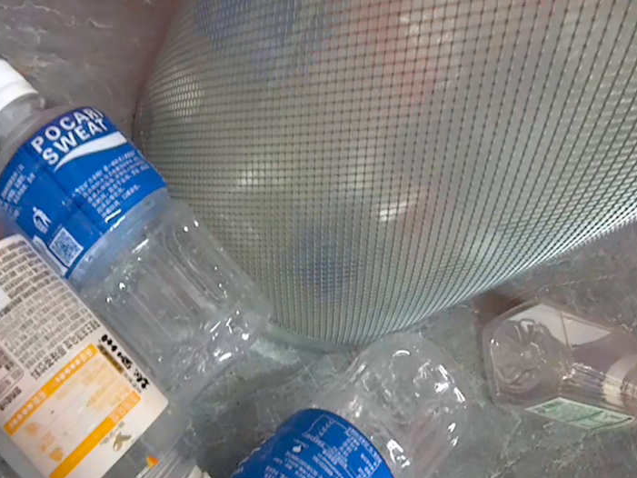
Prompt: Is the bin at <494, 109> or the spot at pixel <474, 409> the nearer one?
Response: the bin at <494, 109>

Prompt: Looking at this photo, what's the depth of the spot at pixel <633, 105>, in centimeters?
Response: 18.0 centimeters

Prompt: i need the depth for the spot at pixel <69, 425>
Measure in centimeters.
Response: 20.3 centimeters

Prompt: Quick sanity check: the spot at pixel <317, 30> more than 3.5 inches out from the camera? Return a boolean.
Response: true

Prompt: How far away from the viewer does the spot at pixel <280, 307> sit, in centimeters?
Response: 30.6 centimeters

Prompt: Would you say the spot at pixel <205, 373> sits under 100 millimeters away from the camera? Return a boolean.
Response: false

